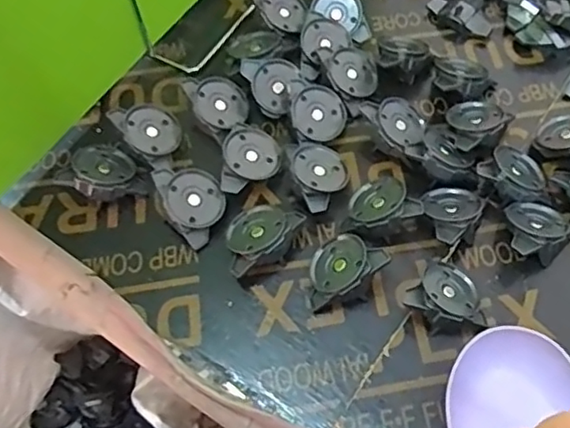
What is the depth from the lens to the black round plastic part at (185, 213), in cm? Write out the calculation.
Opposite edges: (195, 168), (195, 250)
Actual span across the view ≈ 6.0 cm
Apparent span = 250 - 168 = 82 px
Focal length ≈ 620 px
Depth = focal length * actual span / apparent span = 620 * 6.0 / 82 = 45.4 cm
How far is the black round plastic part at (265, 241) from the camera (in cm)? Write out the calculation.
Opposite edges: (229, 249), (306, 217)
Actual span across the view ≈ 6.0 cm
Apparent span = sqrt((306 - 229)^2 + (249 - 217)^2) = 83 px
Depth = focal length * actual span / apparent span = 620 * 6.0 / 83 = 44.8 cm
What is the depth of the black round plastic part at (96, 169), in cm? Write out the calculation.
Opposite edges: (75, 151), (146, 195)
Actual span across the view ≈ 6.3 cm
Apparent span = sqrt((146 - 75)^2 + (195 - 151)^2) = 84 px
Depth = focal length * actual span / apparent span = 620 * 6.3 / 84 = 46.5 cm
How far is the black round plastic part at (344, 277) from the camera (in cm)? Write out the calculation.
Opposite edges: (311, 262), (389, 262)
Actual span across the view ≈ 5.4 cm
Apparent span = 389 - 311 = 78 px
Depth = focal length * actual span / apparent span = 620 * 5.4 / 78 = 42.9 cm
